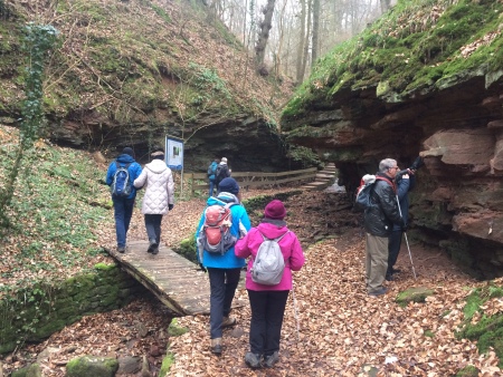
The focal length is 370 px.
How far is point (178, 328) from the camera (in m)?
5.094
